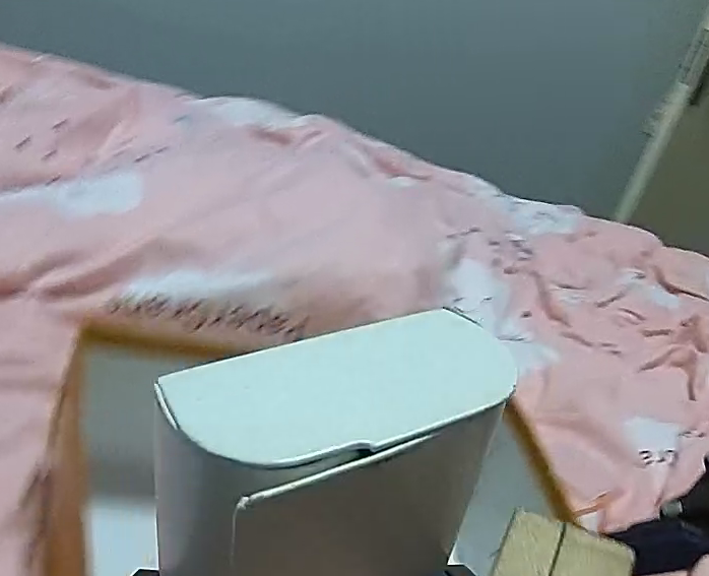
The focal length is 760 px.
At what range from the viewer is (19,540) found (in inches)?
13.90

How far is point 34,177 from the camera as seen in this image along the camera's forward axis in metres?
0.643

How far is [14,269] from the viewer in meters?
0.531

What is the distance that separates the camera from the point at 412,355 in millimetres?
109

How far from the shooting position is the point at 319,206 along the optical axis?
72.6 cm

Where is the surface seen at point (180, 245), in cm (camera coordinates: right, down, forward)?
(-14.2, -3.7, 61.2)

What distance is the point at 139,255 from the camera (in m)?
0.592

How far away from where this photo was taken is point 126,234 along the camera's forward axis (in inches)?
23.78

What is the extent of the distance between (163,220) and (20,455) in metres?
0.273

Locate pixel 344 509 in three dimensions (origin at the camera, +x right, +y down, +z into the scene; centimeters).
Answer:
(-0.1, 2.9, 9.7)

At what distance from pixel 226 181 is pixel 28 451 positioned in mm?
361

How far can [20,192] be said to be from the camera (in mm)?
617

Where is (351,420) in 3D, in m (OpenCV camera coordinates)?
(0.000, 0.017, 0.097)

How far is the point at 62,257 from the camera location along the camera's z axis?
0.563 metres

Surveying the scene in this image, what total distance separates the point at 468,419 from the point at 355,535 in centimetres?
2.3
